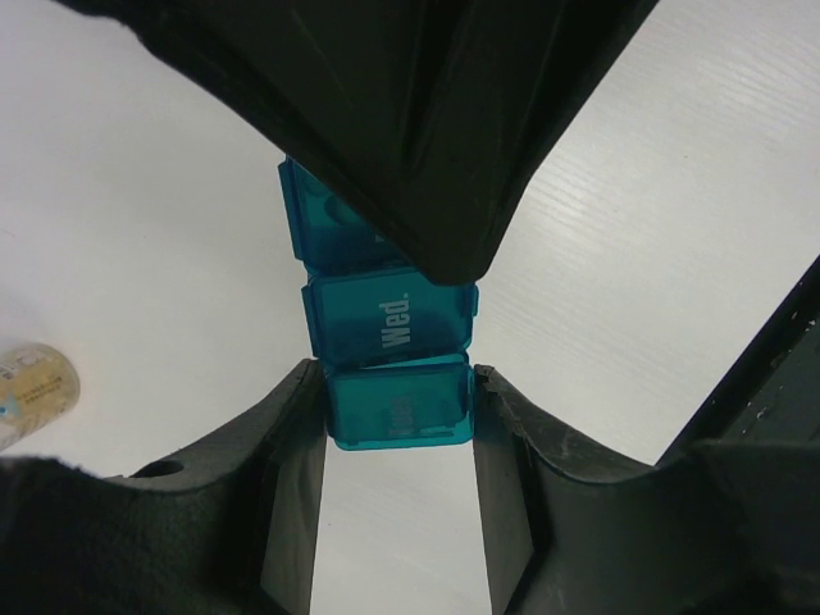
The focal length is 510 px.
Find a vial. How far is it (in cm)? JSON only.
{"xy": [39, 378], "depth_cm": 29.8}
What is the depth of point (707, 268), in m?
0.255
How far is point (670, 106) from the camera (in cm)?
23.7
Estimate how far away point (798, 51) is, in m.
0.225
